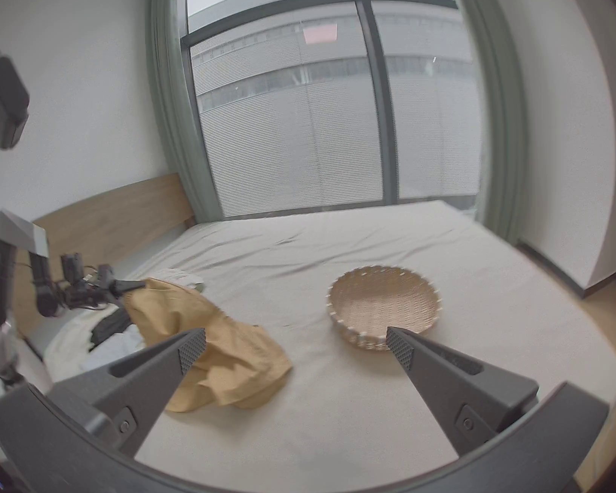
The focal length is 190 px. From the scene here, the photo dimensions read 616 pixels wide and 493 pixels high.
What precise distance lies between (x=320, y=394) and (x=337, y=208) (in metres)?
1.31

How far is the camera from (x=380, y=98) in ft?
3.43

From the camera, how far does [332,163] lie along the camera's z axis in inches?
53.09

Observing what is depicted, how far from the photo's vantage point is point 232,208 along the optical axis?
5.166 feet

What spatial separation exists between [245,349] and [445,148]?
157.0 centimetres

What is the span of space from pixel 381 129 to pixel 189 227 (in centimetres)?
171.6

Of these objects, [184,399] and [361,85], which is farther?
[361,85]

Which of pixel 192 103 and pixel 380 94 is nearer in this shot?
pixel 380 94

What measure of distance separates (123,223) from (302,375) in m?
1.27

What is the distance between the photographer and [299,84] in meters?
1.11

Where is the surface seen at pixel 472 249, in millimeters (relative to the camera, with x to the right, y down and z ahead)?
(666, 24, 662)

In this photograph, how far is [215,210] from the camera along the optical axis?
149.7cm

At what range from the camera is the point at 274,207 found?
1.53 meters

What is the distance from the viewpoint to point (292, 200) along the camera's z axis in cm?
149.1

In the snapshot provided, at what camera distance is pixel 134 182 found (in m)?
1.00

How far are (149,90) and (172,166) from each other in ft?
2.28

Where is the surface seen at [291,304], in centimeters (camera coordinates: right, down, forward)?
(-4.8, 17.6, 58.8)

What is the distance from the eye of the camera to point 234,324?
17.69 inches

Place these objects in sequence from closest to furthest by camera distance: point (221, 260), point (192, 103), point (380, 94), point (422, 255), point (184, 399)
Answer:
point (184, 399), point (422, 255), point (221, 260), point (380, 94), point (192, 103)

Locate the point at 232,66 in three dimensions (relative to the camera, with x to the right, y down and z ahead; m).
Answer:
(-0.564, -1.364, 1.072)

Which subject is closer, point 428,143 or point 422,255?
point 422,255

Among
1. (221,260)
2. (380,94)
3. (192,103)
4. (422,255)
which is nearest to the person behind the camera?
(422,255)

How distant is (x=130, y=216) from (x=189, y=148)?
2.160 feet
